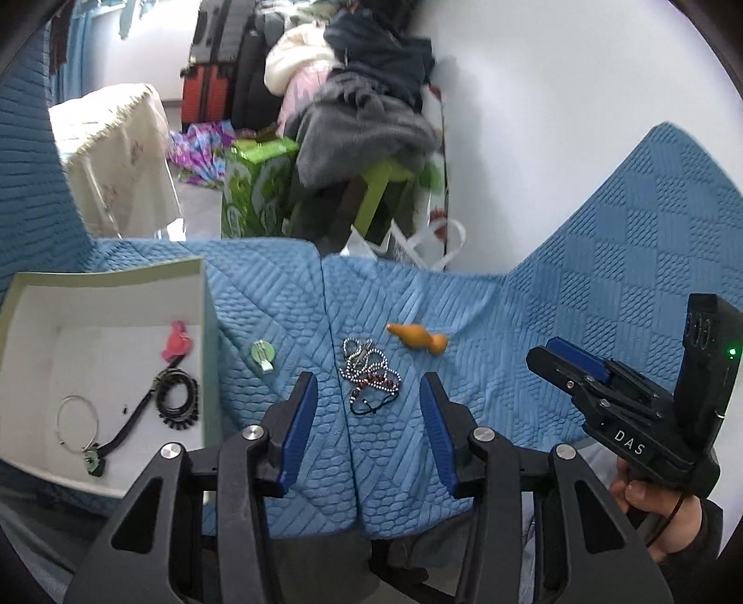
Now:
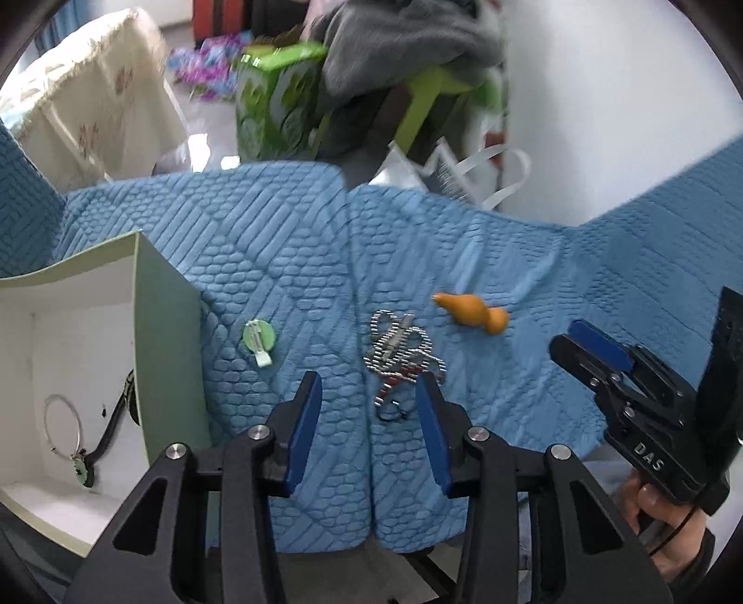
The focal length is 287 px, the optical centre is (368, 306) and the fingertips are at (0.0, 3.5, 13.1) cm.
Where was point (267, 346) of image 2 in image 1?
[269, 358]
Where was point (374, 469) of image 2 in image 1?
[354, 454]
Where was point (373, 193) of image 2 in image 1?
[339, 260]
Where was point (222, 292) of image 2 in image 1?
[234, 323]
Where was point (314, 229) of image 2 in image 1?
[299, 284]
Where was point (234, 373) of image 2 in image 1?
[242, 380]
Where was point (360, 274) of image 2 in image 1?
[333, 314]
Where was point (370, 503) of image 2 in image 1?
[354, 484]
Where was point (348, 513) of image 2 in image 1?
[337, 493]
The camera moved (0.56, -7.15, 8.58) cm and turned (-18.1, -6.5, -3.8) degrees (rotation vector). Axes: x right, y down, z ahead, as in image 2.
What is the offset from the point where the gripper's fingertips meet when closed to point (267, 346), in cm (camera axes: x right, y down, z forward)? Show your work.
Match in image 1: (269, 358)
Lens distortion: small
With the camera's turn undone = (269, 358) rotated by (18.1, 6.5, 3.8) degrees = (305, 261)
Disparity in y = 261 − 346 = -85 px
Pixels from centre = 261 − 306 = -45 px
Depth = (focal length × move down − pixels from centre × move ahead) ÷ disparity = (287 × (-7.15) − (-45) × 8.58) ÷ (-85) = (-2052.05 − (-386.1)) ÷ (-85) = -1665.95 ÷ (-85) = 19.6 cm
Right of the camera ≈ -7.2 cm
Down from the camera ≈ 2.8 cm
From the fingertips = (right, down, depth) − fingertips = (-7.2, 2.8, 19.6) − (0.0, 3.5, 13.1) = (-7.2, -0.7, 6.5) cm
Between the fingers? no
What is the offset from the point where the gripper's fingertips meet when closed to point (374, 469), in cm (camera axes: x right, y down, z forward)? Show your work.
Match in image 1: (354, 454)
Lens distortion: large, but it has little effect on this depth
With the camera's turn undone = (354, 454) rotated by (18.1, 6.5, 3.8) degrees = (381, 352)
Disparity in y = 352 − 469 = -117 px
Pixels from centre = 352 − 306 = 46 px
Depth = (focal length × move down − pixels from centre × move ahead) ÷ disparity = (287 × (-7.15) − 46 × 8.58) ÷ (-117) = (-2052.05 − 394.68) ÷ (-117) = -2446.73 ÷ (-117) = 20.9 cm
Right of the camera ≈ 0.6 cm
Down from the camera ≈ 13.4 cm
From the fingertips = (right, down, depth) − fingertips = (0.6, 13.4, 20.9) − (0.0, 3.5, 13.1) = (0.6, 9.9, 7.8) cm
Between the fingers? no
